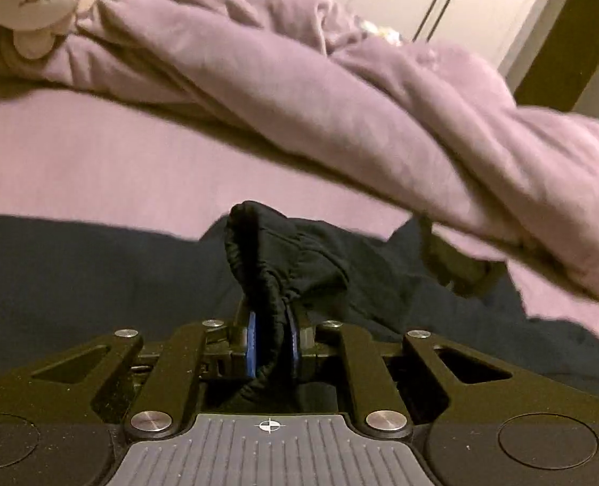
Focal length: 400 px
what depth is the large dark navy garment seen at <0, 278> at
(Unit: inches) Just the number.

8.1

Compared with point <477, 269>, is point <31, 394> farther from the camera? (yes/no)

No.

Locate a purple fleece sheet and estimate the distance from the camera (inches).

<16, 156>, 12.6 inches

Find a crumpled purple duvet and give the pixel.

<320, 81>

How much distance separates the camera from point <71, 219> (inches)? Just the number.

11.8

